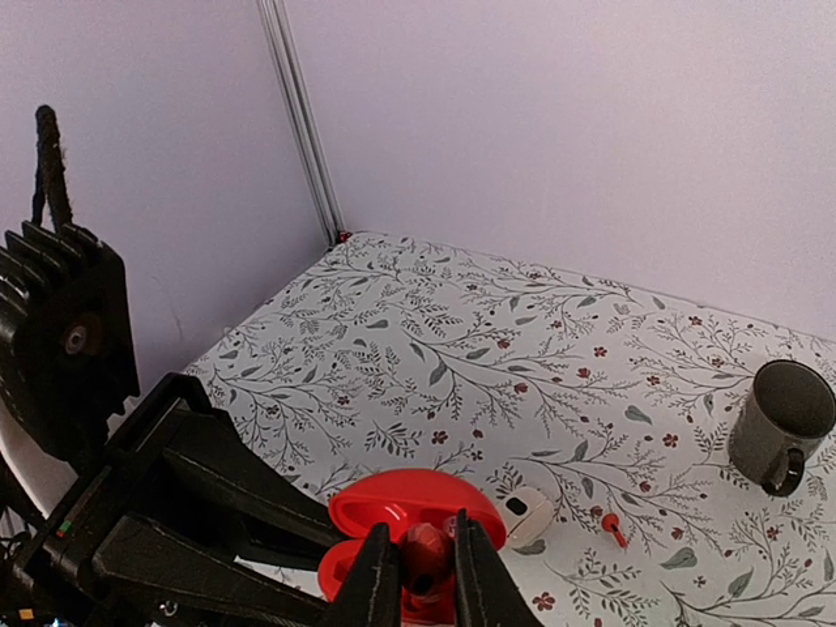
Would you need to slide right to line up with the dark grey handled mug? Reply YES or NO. YES.
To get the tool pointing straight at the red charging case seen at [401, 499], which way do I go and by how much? Left by 0.6 centimetres, up by 0.0 centimetres.
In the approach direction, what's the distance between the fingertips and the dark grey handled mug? 18.5 centimetres.
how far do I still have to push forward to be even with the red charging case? 1.2 centimetres.
